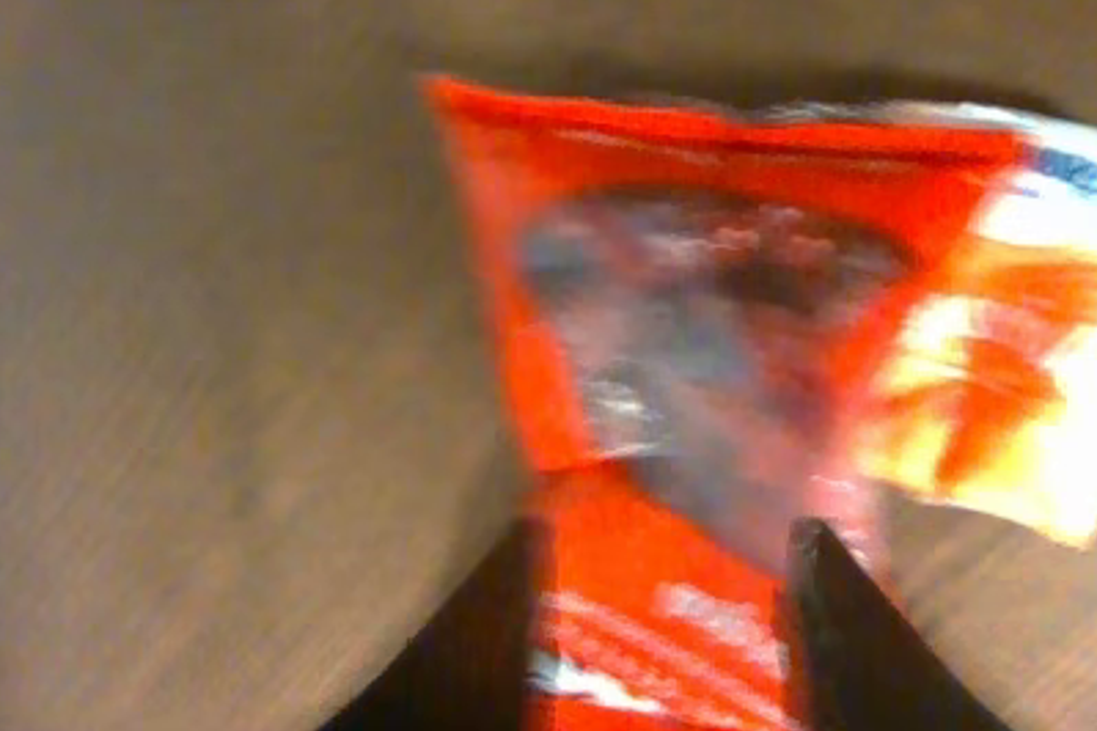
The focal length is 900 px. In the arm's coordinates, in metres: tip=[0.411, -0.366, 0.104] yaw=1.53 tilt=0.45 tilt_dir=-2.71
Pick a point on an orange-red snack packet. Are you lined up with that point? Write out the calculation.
Orange-red snack packet: at (716, 248)
Spot straight below the gripper: (762, 385)
Gap right in the image ≈ -0.010 m
Gap up in the image ≈ 0.030 m
Image right, in the arm's axes = (cos(yaw), sin(yaw)) = (cos(1.53), sin(1.53)) = (0.041, 0.999)
Image up, in the arm's axes = (-sin(yaw), cos(yaw)) = (-0.999, 0.041)
Move = gap right × image right + gap up × image up = -0.010 × (0.041, 0.999) + 0.030 × (-0.999, 0.041) = (-0.030, -0.009) m
Target = tip + move = (0.411, -0.366) + (-0.030, -0.009) = (0.381, -0.375) m
Length of the move = √((-0.030)² + (-0.009)²) = 0.031 m
Lined up (within 0.02 m)? 0.031 ≥ 0.02, so no
